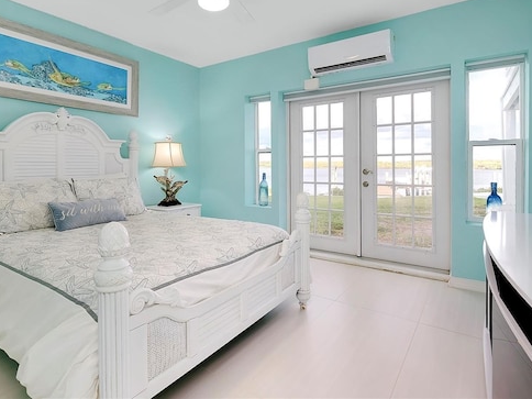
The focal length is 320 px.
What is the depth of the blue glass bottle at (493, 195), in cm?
260.0
